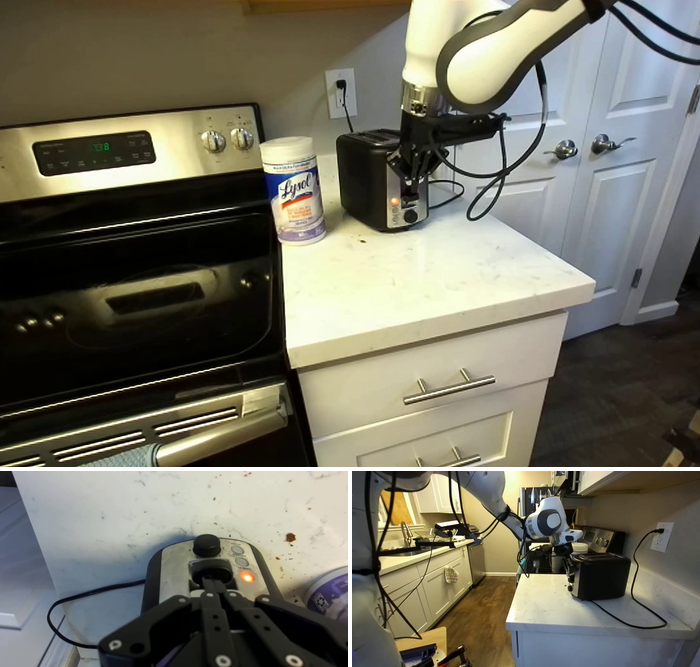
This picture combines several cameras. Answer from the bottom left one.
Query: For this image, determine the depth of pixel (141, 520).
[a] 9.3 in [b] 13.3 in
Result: a
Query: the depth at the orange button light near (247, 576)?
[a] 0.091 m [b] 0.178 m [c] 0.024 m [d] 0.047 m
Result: b
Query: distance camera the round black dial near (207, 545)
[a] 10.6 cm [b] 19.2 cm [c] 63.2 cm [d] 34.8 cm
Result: b
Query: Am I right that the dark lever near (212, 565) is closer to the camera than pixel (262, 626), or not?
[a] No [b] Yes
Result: a
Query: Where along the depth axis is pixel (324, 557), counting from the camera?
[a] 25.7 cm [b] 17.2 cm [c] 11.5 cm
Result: a
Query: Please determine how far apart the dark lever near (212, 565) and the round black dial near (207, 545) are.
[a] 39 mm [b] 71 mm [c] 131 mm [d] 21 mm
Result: d
